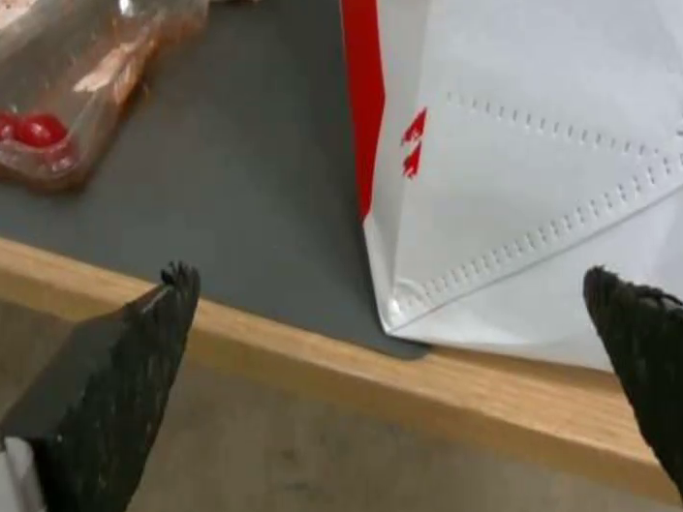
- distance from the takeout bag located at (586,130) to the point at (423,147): 5.8 centimeters
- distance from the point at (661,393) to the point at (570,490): 112.4 centimeters
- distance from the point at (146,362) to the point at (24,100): 29.3 centimeters
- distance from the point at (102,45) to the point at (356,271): 24.9 centimeters
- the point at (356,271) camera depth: 25.7 centimeters
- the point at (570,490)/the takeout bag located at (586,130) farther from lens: the point at (570,490)
